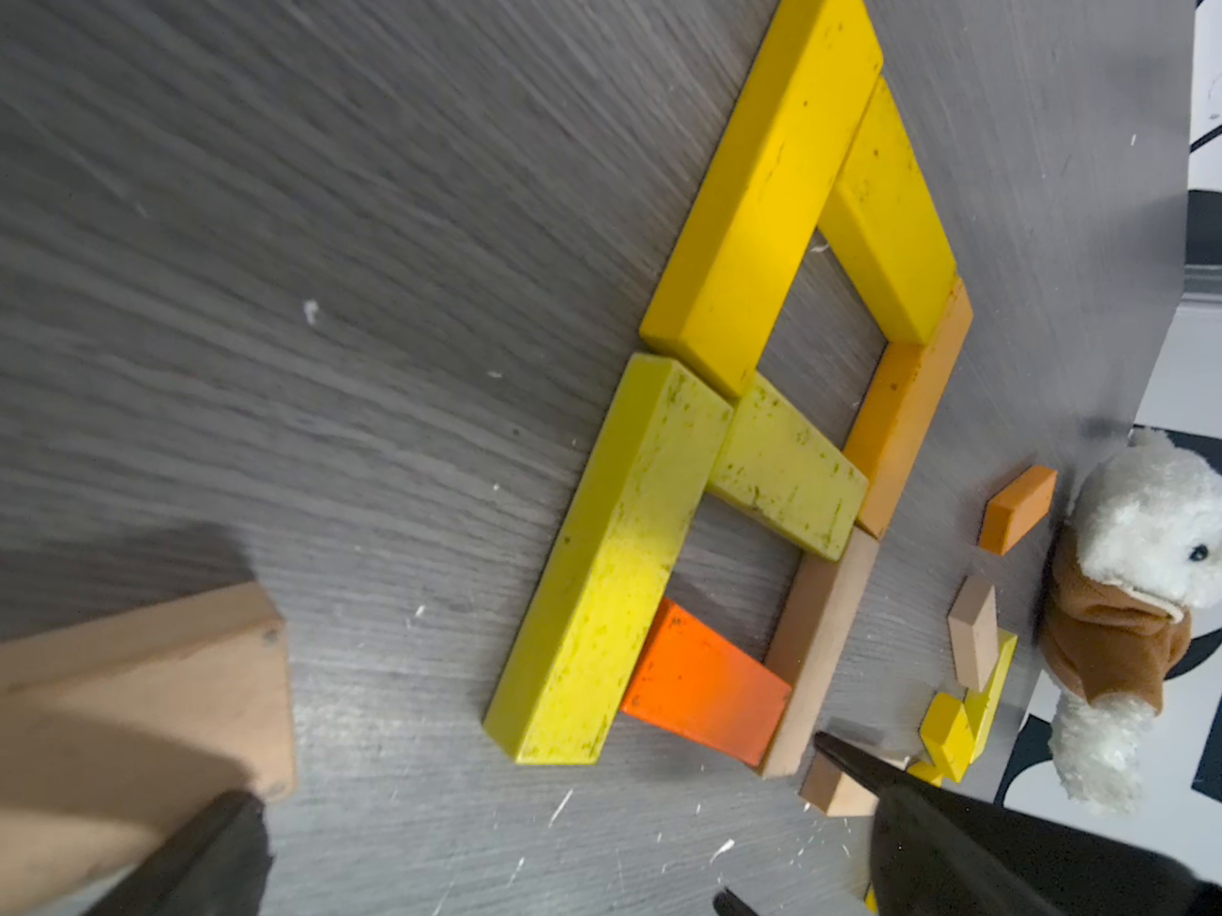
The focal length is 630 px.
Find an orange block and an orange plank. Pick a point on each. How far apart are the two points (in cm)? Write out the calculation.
Orange block: at (707, 694), depth ≈ 17.8 cm
Orange plank: at (913, 373), depth ≈ 22.2 cm
Offset across the image ≈ 12.4 cm
Depth offset = 22.2 - 17.8 = 4.4 cm
Distance = √(offset across the image² + depth offset²) = √(12.4² + 4.4²) = 13.2 cm
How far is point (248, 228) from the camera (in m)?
0.090
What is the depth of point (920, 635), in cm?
34.8
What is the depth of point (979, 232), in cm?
26.5
